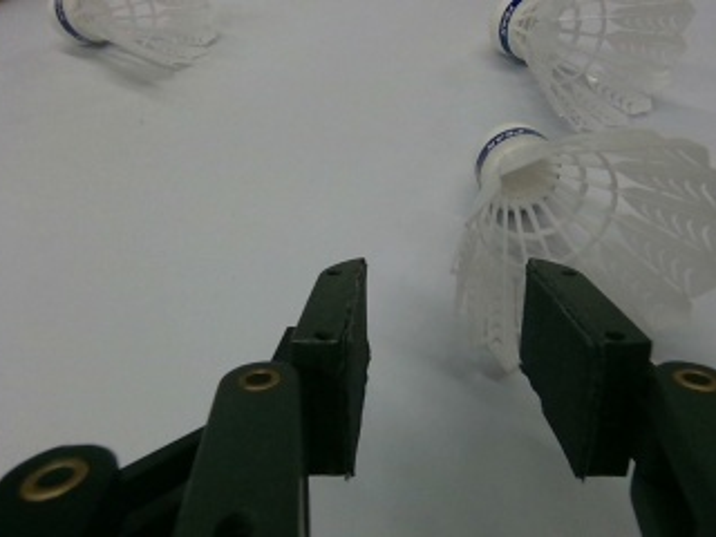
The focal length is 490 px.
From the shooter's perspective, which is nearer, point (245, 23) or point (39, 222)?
point (39, 222)

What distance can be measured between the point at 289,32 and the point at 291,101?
67 millimetres

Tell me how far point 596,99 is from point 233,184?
0.15 meters

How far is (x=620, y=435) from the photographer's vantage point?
0.07 meters

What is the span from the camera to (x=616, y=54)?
0.19 m

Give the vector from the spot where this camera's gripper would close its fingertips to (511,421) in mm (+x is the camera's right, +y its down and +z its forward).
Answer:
(18, 31, 4)

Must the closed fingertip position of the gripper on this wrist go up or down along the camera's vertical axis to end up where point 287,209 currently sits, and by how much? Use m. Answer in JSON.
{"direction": "up", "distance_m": 0.027}

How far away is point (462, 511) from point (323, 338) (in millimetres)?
60

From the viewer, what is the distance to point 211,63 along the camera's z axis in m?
0.25

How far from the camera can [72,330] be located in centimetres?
15.1

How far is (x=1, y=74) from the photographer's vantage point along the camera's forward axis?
0.26 meters

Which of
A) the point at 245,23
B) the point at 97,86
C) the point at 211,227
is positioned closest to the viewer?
the point at 211,227

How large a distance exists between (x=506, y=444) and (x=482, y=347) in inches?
0.96

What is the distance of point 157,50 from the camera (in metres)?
0.26

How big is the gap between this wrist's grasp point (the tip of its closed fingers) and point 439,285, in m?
0.03

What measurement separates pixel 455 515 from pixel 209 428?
6.8 cm

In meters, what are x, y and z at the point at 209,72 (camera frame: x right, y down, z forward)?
(-0.071, -0.095, 0.242)

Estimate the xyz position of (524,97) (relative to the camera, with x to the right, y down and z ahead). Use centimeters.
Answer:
(7.1, -7.3, 20.0)

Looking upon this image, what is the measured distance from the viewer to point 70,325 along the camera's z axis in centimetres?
15.2

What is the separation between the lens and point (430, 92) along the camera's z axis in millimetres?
210

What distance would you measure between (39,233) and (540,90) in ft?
0.66

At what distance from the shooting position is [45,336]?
151mm

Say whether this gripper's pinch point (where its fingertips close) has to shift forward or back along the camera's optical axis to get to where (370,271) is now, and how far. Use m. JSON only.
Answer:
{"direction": "forward", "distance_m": 0.039}

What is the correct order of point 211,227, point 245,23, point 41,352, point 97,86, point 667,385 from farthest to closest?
1. point 245,23
2. point 97,86
3. point 211,227
4. point 41,352
5. point 667,385

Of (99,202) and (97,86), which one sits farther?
(97,86)

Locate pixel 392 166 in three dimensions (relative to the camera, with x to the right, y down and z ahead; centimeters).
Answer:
(1.3, -3.8, 18.1)

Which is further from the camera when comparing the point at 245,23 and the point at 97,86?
the point at 245,23
